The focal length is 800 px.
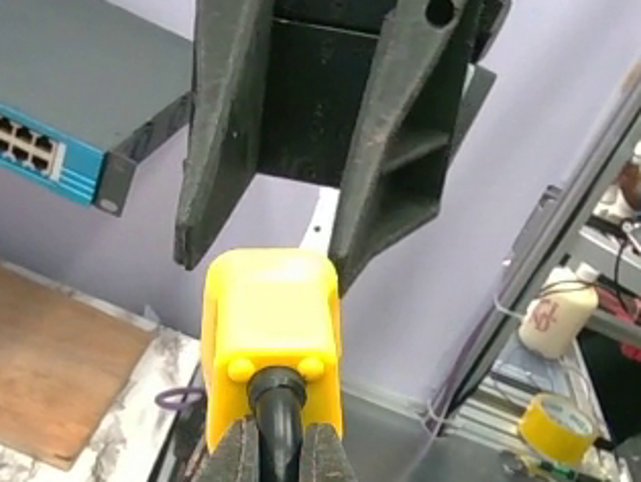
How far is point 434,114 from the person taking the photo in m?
0.24

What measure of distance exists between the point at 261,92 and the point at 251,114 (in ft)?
0.04

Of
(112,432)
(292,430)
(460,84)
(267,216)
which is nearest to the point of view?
(292,430)

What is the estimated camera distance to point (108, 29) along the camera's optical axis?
72.2 centimetres

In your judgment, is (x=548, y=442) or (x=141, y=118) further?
(x=548, y=442)

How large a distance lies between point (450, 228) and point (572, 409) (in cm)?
35.3

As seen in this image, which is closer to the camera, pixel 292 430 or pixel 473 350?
pixel 292 430

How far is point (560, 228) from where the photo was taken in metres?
0.84

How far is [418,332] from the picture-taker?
0.94 m

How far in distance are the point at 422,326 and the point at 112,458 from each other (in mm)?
395

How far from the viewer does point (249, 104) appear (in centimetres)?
23.1

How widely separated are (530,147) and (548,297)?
428mm

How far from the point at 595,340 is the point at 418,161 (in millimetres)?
1289

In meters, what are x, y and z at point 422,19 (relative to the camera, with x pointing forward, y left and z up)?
(0.215, -0.026, 0.057)

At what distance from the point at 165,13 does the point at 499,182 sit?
37.7 centimetres

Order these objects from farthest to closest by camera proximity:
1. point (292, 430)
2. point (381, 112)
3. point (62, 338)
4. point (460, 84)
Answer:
1. point (62, 338)
2. point (460, 84)
3. point (381, 112)
4. point (292, 430)

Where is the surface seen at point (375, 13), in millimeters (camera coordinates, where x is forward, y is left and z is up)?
(245, -16, 66)

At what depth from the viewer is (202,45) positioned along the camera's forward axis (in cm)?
21.7

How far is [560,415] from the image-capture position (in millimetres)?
1016

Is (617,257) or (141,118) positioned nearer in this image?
(141,118)

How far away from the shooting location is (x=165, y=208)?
902 mm

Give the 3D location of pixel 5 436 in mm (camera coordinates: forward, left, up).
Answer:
(685, 278, -172)

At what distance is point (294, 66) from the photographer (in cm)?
25.5
